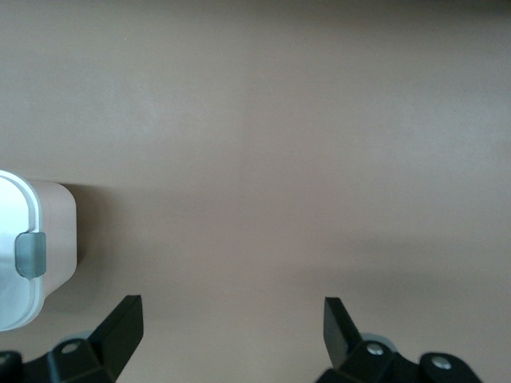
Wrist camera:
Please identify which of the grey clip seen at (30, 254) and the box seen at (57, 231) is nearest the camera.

The grey clip

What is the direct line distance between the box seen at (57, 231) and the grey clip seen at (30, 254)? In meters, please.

Roughly 0.080m

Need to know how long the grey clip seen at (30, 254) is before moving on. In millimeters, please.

Roughly 66mm

